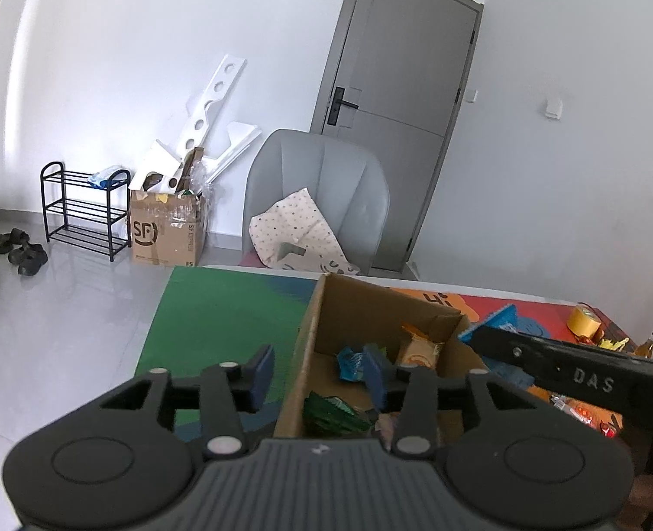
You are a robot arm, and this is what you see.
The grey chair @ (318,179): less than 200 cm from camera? yes
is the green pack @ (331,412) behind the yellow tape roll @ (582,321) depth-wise no
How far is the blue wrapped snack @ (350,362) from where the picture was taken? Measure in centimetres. 31.2 cm
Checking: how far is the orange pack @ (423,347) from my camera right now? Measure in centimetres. 30.7 cm
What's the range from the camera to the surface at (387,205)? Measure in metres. 1.047 m
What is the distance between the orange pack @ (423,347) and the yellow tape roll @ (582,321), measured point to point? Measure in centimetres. 53.3 cm
